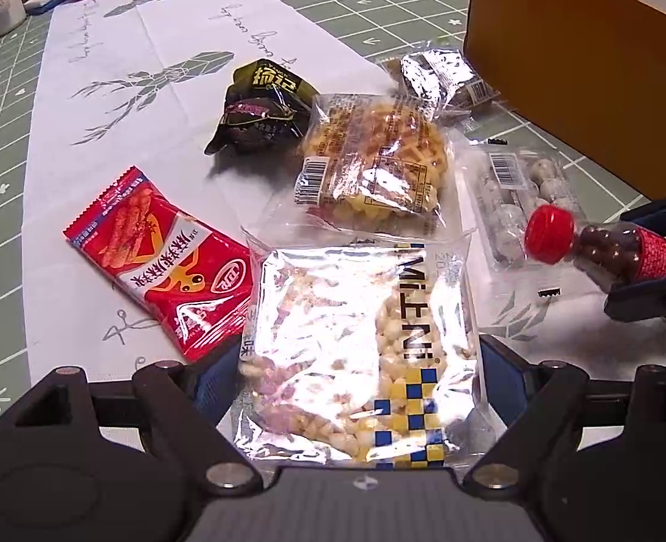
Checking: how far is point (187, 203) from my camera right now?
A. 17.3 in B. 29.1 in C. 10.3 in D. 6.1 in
C
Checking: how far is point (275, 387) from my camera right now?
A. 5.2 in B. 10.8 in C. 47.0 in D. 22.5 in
A
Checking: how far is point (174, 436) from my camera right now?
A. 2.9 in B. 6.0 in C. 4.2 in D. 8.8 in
A
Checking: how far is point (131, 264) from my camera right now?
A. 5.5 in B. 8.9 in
B
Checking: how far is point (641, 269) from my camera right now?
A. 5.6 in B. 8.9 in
A
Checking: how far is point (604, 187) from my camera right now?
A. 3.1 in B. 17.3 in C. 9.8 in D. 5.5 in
C
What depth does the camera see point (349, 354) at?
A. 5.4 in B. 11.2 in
A
